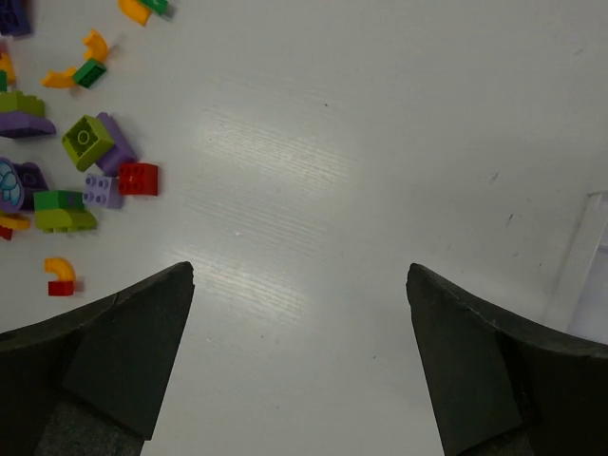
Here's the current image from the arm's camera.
From the camera's view, is the small green brick at (x=93, y=68) to the right of my hand? Write 1 for yes and 0 for no.
=> 0
Moving the small green brick at (x=93, y=68) toward the purple rounded brick at (x=121, y=154): up or down, as seen in the picture?
=> down
Is the purple rounded brick at (x=121, y=154) to be moved right or left in the image to line up with the gripper, which stays still?
=> right
